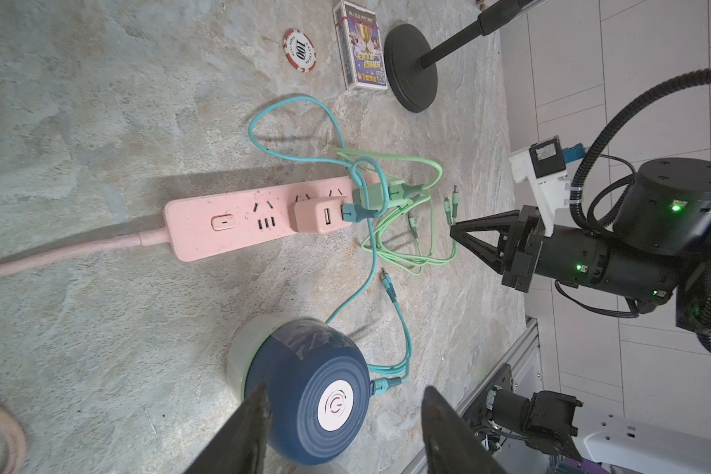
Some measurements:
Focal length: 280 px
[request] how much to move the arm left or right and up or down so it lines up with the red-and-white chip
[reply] left by 51 millimeters, then up by 125 millimeters
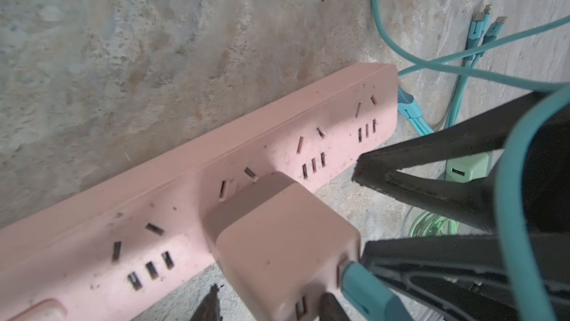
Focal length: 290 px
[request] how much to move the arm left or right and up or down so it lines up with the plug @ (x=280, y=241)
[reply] right by 3 millimeters, then up by 17 millimeters
